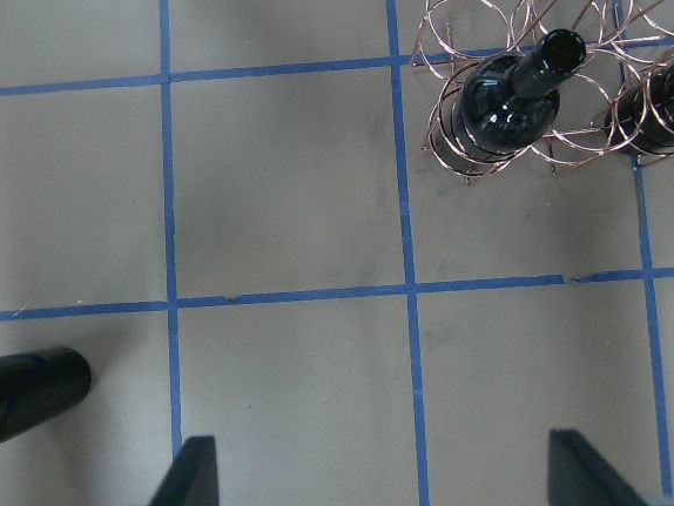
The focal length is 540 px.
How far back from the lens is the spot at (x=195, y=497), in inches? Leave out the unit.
5.0

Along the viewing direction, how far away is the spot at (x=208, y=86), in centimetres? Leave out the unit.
56.7

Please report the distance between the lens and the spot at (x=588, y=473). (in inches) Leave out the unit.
4.8

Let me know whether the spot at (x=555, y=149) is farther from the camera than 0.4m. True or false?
true

